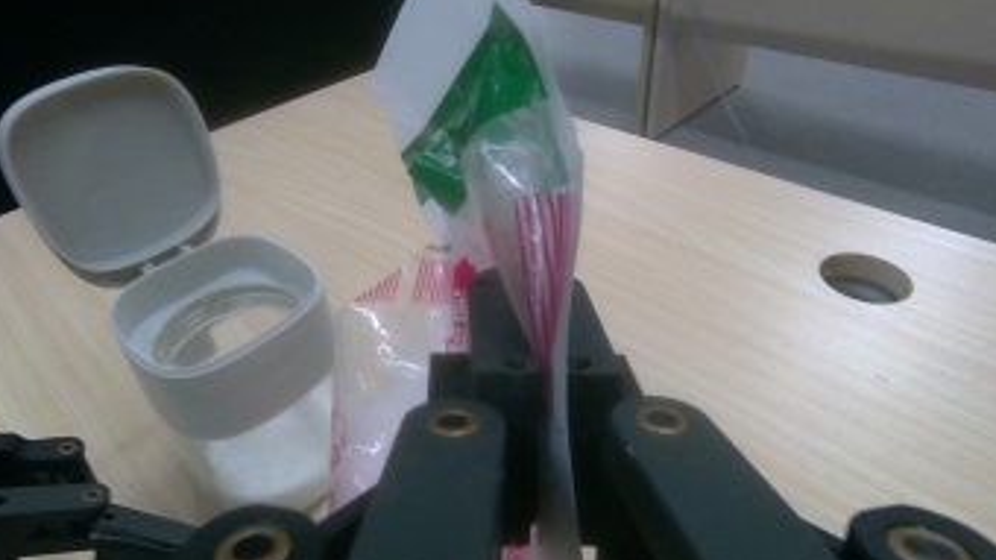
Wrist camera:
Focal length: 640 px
Question: Would you mind estimating how wide the lid at [103, 136] is? Roughly is fine. Don't use digits.
Answer: Three inches

Question: Give the depth of the lid at [103, 136] relative to the camera. Roughly is fine. Don't use digits.
Answer: Ten inches

